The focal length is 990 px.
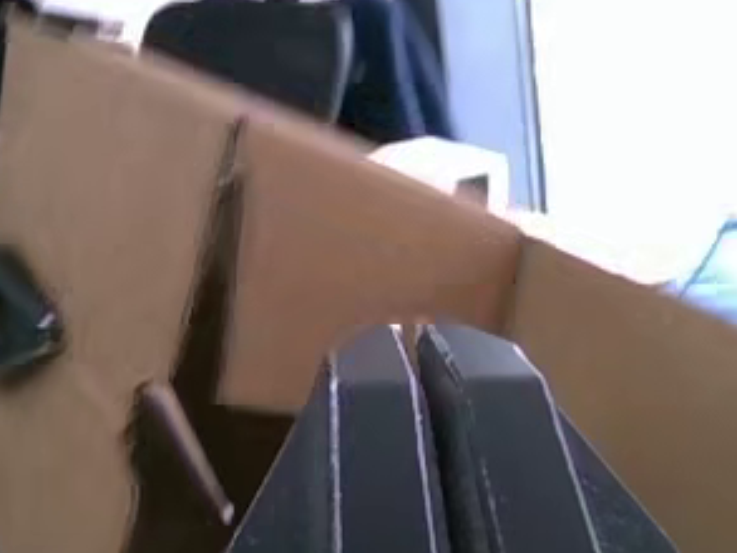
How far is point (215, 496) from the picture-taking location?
14.5cm

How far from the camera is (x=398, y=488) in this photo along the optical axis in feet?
0.22

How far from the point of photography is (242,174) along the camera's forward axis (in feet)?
0.44

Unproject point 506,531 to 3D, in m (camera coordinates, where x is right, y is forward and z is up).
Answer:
(0.009, 0.064, -0.017)

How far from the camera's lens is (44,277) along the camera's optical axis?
17.4 centimetres

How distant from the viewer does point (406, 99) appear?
1.03 metres

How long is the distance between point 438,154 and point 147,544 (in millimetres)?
707

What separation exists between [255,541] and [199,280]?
0.234 ft

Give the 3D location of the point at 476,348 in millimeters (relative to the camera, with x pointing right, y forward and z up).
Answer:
(9, 84, -6)

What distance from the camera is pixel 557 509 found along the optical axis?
2.61 inches

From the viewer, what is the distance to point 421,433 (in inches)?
2.87

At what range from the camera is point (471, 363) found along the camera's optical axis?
81 millimetres

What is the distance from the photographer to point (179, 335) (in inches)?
5.30

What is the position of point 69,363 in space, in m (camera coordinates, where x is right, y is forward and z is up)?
(-0.049, 0.161, -0.014)
